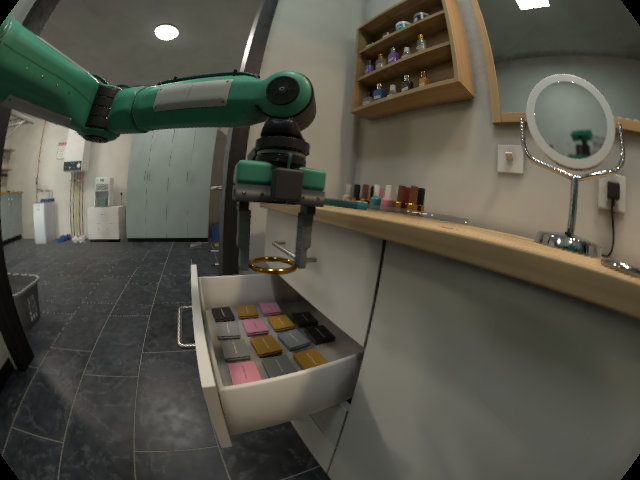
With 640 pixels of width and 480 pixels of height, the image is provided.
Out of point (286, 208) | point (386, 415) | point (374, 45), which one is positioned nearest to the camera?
point (386, 415)

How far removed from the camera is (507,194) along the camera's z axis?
467mm

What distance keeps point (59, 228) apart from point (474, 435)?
5231 mm

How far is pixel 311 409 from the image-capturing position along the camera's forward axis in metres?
0.336

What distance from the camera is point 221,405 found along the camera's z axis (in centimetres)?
24.6

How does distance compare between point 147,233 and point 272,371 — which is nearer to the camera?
point 272,371

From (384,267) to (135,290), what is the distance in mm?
2032

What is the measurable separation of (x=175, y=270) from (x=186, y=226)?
4.610ft

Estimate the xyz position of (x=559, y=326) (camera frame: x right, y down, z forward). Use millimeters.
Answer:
(201, 72, 109)

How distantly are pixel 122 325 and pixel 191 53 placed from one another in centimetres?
318.8

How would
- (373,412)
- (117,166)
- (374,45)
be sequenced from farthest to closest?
1. (117,166)
2. (374,45)
3. (373,412)

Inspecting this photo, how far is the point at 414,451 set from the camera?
0.709ft

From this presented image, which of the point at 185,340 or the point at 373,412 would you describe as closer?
the point at 373,412

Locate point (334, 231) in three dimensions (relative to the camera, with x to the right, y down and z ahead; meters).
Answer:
(0.025, -0.015, 0.400)

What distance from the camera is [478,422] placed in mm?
155

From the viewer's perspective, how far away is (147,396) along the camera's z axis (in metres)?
0.615

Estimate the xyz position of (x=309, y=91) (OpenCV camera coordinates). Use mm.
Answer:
(-12, -172, 230)

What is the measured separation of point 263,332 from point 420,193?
55.0cm

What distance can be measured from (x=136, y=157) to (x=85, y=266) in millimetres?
1836

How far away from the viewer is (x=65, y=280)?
119.6 centimetres

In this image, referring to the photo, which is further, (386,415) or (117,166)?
(117,166)

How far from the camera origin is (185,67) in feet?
7.673

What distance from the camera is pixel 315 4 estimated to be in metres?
0.715
